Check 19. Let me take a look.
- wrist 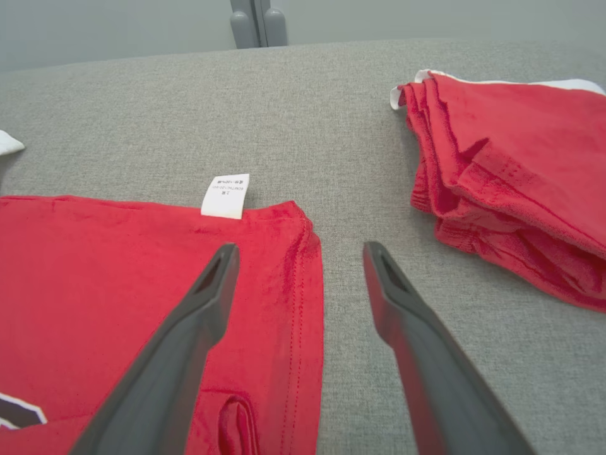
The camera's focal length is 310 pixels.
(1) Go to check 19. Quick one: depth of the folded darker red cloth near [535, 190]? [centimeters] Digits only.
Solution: 13.6
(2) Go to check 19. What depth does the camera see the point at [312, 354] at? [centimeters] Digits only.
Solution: 16.8
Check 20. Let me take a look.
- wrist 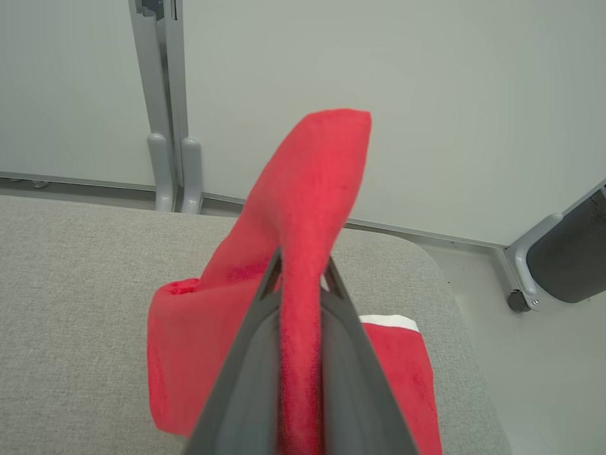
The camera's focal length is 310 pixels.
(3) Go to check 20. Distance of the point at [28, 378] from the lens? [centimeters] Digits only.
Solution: 23.7
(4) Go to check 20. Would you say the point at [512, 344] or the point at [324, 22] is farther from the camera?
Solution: point at [512, 344]
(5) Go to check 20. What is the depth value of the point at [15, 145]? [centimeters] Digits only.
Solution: 63.2
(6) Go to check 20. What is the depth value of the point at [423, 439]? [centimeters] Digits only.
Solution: 27.2
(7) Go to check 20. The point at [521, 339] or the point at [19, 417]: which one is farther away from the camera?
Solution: point at [521, 339]
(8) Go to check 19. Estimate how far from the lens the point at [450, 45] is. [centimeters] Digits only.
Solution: 30.6
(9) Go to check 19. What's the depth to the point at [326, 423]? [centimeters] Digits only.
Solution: 15.6
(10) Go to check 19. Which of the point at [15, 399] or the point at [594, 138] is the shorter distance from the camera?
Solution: point at [15, 399]
